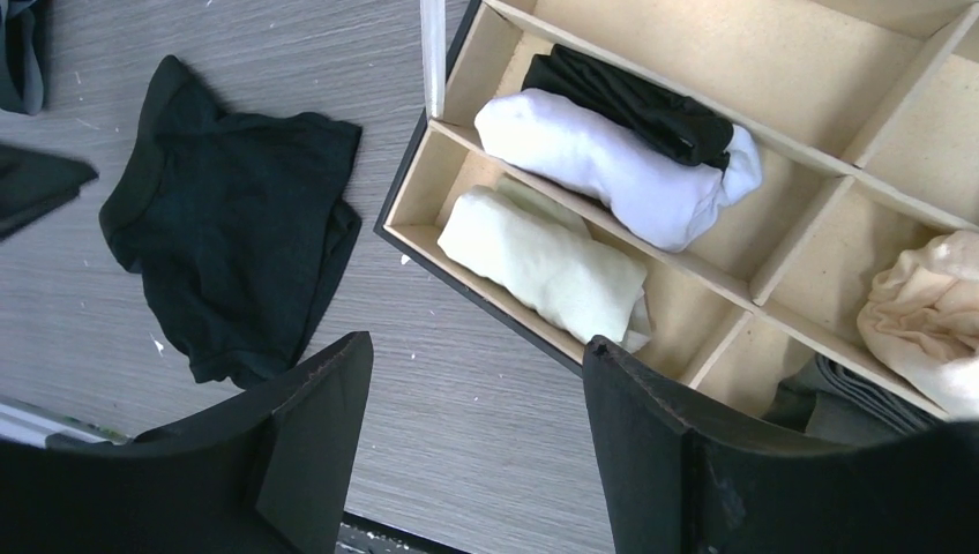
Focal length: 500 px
Relative to where the hand is now, is the box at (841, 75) left or right?
Right.
Distance the end effector must still advance to draw level with the dark cloth at (229, 222)?
18 centimeters.
Give me the side offset to the dark cloth at (229, 222), measured from the fingertips.
18 centimeters to the left.
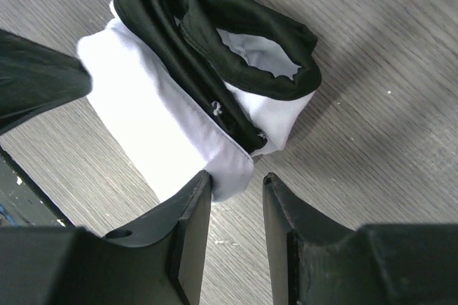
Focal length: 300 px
Relative to where the hand is now, is the white cloth at (176, 144) left or right?
Left.
